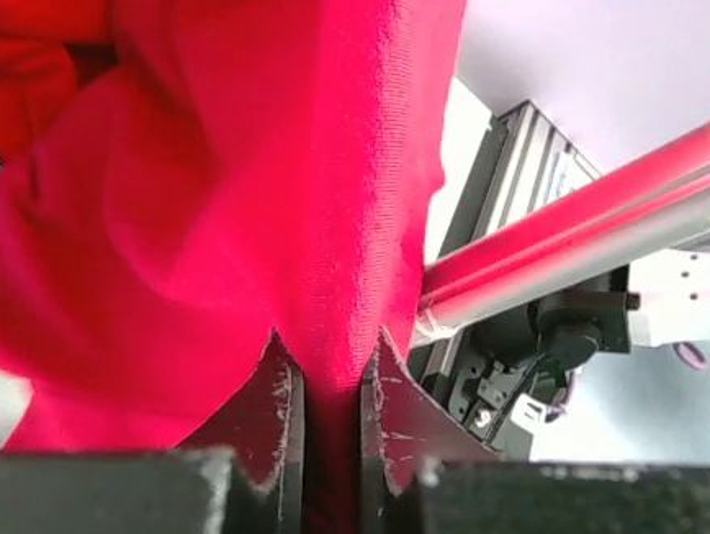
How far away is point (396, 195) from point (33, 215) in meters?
0.23

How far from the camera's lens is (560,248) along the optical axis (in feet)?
0.52

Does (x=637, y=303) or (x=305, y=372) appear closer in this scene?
(x=305, y=372)

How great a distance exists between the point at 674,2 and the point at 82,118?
0.56 metres

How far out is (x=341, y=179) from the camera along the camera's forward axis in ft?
0.36

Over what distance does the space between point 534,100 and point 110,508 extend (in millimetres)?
787

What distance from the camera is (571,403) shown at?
0.63 meters

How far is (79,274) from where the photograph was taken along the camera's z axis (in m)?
0.26

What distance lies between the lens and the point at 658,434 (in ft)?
2.29

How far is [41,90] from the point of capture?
1.188 ft

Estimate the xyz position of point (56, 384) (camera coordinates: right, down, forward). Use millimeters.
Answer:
(-116, 46, 246)

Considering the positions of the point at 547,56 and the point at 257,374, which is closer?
the point at 257,374

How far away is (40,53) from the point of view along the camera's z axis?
35.2cm

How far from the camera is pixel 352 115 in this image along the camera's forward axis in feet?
0.36

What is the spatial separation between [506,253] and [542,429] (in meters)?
0.47

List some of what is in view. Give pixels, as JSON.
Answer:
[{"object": "t-shirt", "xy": [223, 210]}]

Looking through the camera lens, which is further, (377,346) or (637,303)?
(637,303)

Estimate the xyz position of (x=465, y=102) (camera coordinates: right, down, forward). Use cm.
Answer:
(12.0, -17.9, 69.7)
